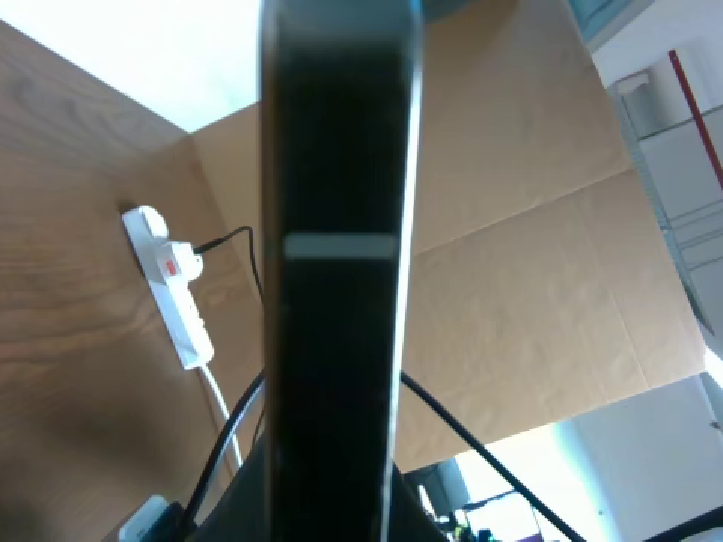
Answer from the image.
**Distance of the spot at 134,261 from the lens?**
roughly 0.55 m

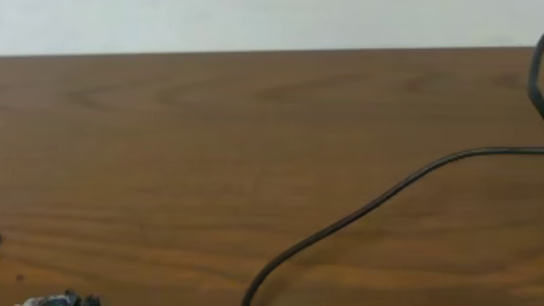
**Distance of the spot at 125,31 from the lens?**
roughly 0.63 m

